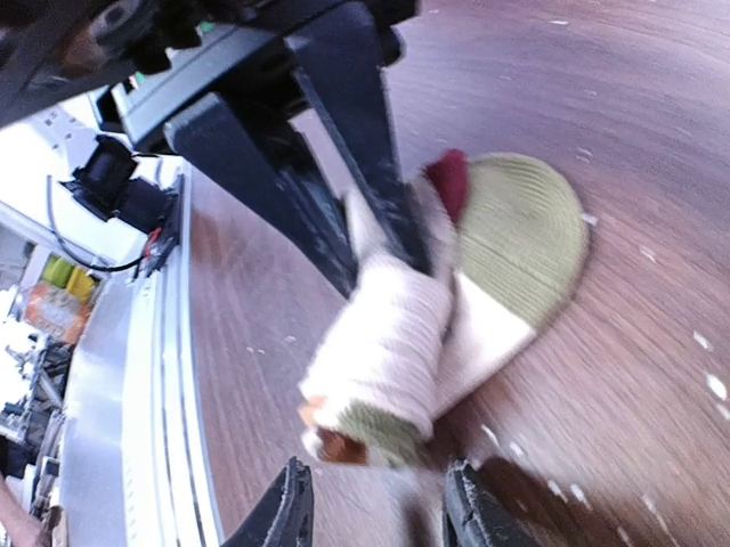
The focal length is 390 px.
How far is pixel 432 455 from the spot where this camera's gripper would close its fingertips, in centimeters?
2.0

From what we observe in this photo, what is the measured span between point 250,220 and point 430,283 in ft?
0.638

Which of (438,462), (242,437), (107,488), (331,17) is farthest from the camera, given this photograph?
(107,488)

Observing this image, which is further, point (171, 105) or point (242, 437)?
point (242, 437)

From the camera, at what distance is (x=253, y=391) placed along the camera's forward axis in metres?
0.175

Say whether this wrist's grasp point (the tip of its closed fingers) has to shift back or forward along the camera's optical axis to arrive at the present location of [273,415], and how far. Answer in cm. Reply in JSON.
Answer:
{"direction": "forward", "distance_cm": 6.6}

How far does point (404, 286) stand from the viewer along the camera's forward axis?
10.2 centimetres

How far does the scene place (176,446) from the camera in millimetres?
203

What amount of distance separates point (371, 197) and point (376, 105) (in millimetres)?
24

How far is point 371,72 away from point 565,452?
0.343 feet

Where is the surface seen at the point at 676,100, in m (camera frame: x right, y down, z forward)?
(0.104, -0.058, 0.094)

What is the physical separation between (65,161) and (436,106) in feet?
1.204

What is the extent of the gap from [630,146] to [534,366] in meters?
0.078

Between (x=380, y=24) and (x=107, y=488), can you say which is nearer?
(x=380, y=24)

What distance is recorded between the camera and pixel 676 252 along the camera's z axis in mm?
81

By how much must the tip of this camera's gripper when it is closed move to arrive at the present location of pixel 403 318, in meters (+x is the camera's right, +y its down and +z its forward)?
(0.007, -0.043, 0.005)

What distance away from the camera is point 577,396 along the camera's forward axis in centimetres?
8.5

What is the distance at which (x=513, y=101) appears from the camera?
0.146 meters

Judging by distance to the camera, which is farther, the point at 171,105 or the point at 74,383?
the point at 74,383

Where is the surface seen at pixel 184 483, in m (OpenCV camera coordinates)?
(-0.107, 0.122, 0.181)

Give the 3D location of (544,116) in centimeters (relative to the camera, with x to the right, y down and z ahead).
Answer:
(6.7, -5.9, 13.1)

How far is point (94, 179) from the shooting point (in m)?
0.336

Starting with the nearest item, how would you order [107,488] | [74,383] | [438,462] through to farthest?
[438,462]
[107,488]
[74,383]

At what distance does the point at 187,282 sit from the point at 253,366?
16.1 centimetres

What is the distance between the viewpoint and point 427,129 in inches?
6.92

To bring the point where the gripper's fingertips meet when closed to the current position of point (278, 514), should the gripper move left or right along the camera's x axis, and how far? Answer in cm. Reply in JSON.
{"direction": "left", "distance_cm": 2.0}

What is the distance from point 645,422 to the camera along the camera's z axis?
0.231 ft
